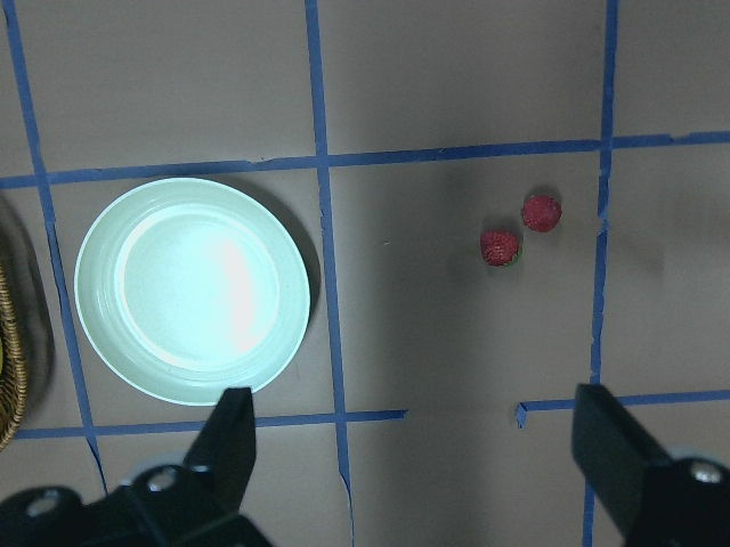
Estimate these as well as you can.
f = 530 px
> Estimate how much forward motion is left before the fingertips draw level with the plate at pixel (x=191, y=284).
Moving straight along its axis, the tool tip reaches the level of the plate at pixel (x=191, y=284) after 30.5 cm.
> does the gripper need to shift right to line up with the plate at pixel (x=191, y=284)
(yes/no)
no
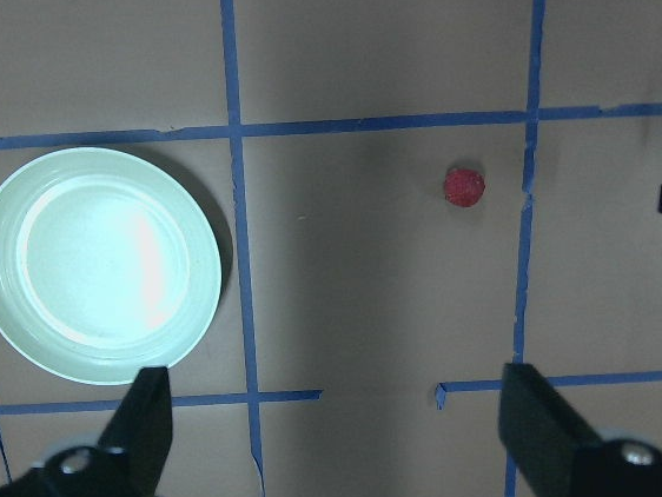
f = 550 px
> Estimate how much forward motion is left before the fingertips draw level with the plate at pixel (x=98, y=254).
Moving straight along its axis, the tool tip reaches the level of the plate after 30.0 cm.
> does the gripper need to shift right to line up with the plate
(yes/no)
no
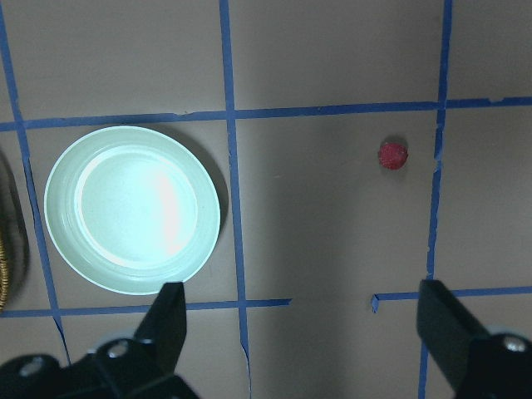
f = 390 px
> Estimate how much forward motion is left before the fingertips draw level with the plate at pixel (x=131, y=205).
Moving straight along its axis, the tool tip reaches the level of the plate after 29.7 cm.
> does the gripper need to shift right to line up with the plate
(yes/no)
no
